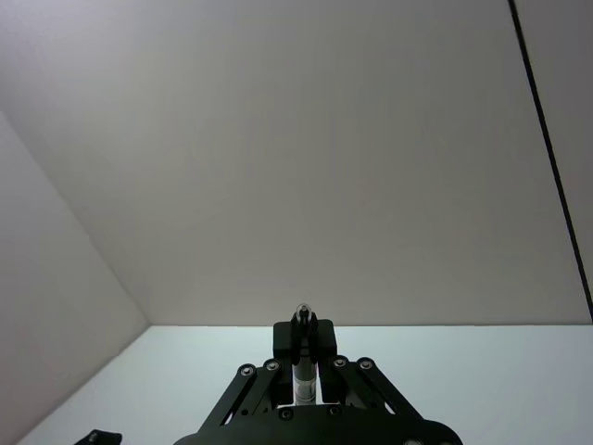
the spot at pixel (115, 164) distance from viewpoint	62.7 centimetres
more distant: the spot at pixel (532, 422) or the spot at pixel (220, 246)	the spot at pixel (220, 246)
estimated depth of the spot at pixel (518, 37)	31.9 centimetres
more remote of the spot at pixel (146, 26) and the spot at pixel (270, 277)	the spot at pixel (270, 277)
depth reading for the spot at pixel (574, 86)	31.7 centimetres
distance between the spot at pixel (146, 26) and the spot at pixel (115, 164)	25.4 centimetres
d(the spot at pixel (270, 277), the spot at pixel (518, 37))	45.5 centimetres
